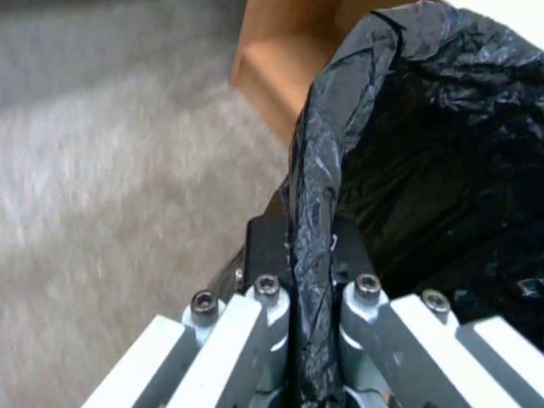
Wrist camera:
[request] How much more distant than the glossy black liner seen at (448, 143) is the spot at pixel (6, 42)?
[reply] Approximately 25.4 cm.
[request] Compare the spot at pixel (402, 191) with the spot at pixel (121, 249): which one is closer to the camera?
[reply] The spot at pixel (402, 191).
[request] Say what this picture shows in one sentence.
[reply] The picture shows a gripper pinching the rim of a crinkled black plastic bag above a grayish-beige floor.
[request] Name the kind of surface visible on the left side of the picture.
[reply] A grayish-beige floor, possibly carpeted
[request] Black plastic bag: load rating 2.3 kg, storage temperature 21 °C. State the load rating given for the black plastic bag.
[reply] The load rating given for the black plastic bag is 2.3 kg.
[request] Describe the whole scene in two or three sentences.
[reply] A two-fingered gripper with silver and black parts is closed on the edge of a shiny black plastic bag. The bag's open, wrinkled interior fills the right side of the view. Behind it are a light orange-brown, wood-like piece and a blurry grayish-beige floor.
